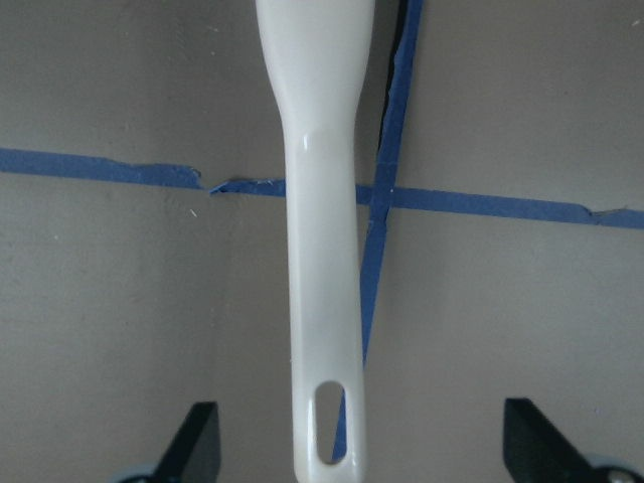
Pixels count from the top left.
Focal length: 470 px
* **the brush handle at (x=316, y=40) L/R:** Left
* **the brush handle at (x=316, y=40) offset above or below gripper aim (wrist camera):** Up by 12.2 cm
